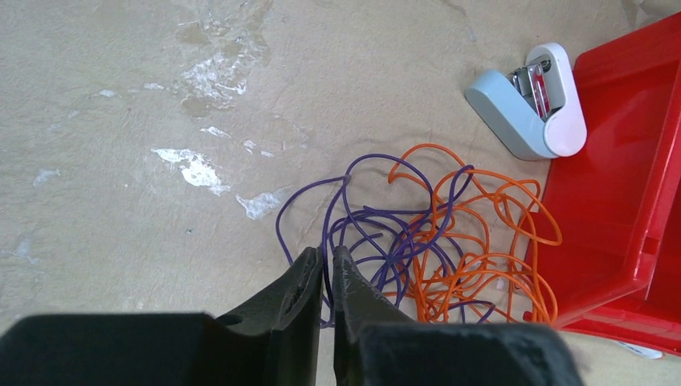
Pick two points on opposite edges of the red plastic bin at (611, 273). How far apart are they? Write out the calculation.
True size ≈ 16.8 cm
Edge pixels: (609, 43), (609, 337)
Size in the image = 337 - 43 = 294 px
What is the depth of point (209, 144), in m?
0.185
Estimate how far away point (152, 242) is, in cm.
18.3
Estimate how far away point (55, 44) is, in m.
0.170
